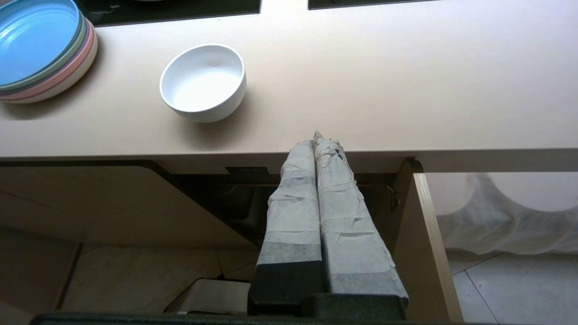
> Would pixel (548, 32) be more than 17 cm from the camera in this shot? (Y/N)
Y
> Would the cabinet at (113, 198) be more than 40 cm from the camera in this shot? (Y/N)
Y
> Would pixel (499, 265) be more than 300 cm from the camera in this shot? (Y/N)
N
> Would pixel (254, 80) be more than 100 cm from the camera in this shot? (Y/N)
N
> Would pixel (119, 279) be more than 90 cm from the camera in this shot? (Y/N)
Y
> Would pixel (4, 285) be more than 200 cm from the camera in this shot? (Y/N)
N
